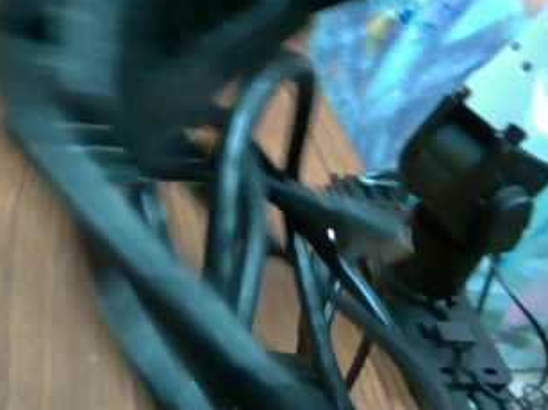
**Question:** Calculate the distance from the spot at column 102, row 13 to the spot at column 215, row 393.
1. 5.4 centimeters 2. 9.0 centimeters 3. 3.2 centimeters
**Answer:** 1

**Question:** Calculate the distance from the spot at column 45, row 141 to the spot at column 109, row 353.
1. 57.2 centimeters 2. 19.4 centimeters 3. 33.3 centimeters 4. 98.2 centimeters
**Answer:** 3

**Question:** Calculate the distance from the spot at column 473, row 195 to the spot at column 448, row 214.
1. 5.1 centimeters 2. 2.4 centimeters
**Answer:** 2

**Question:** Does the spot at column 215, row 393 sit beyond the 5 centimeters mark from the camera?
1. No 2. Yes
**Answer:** 2

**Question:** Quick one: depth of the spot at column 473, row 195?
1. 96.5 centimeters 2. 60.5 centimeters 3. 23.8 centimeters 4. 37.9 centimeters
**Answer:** 4

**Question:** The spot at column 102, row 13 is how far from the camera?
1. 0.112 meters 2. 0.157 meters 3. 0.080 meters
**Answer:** 3

